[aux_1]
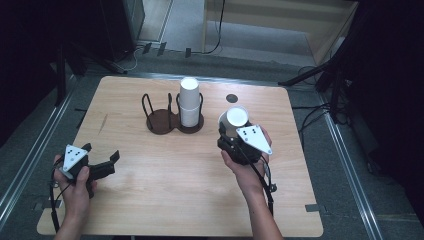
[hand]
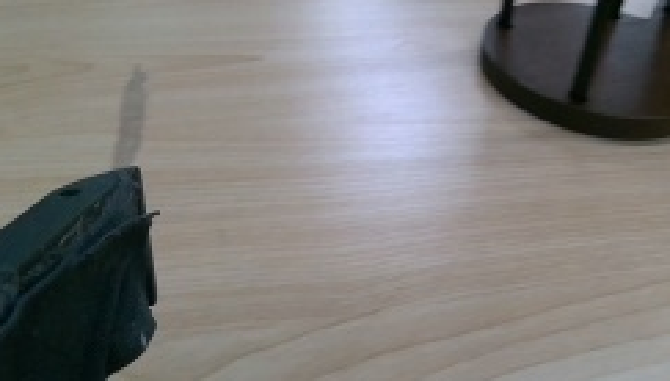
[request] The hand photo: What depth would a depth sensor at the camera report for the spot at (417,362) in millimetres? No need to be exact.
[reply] Maybe 161 millimeters.
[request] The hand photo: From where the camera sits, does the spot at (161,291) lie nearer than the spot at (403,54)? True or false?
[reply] True
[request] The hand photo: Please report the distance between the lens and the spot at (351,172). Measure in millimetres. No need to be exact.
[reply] Close to 219 millimeters.
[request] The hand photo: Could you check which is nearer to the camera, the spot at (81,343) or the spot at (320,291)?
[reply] Looks like the spot at (81,343).
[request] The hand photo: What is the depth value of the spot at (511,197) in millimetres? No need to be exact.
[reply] Close to 211 millimeters.
